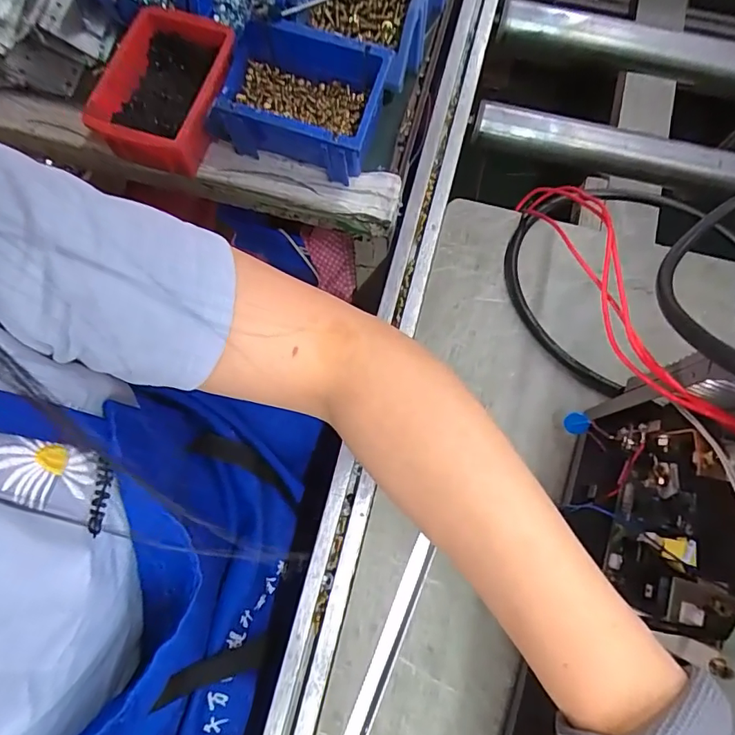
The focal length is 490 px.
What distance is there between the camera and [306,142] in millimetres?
446

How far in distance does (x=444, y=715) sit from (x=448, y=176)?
50.1 cm

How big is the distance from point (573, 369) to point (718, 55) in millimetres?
430

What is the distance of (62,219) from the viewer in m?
0.212

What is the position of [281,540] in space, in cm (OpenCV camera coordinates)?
(-9.6, 19.3, 54.9)

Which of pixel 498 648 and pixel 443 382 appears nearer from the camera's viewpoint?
pixel 443 382

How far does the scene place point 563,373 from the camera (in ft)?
1.533

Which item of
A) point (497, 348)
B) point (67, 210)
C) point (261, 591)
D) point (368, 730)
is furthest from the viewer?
point (261, 591)

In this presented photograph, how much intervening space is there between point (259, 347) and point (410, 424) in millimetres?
85

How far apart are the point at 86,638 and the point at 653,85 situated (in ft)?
3.211

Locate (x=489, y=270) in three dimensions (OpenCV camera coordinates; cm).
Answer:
(12.4, -9.9, 49.3)

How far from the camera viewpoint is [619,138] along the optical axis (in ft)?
1.767

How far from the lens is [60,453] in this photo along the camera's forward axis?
0.724 feet

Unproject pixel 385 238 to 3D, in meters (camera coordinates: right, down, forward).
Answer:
(0.018, -0.132, 0.500)

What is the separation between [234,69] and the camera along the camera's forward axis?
48.5cm

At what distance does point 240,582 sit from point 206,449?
140 millimetres

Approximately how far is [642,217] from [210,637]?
30.41 inches

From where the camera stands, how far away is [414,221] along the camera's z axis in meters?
0.505

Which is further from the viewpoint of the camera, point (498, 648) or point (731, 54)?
point (731, 54)

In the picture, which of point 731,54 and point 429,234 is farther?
point 731,54

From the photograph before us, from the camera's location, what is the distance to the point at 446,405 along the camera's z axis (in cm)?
24.7

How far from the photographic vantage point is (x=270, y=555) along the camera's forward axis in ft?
1.757

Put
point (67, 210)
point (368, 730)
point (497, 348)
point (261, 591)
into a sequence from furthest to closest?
point (261, 591)
point (497, 348)
point (368, 730)
point (67, 210)
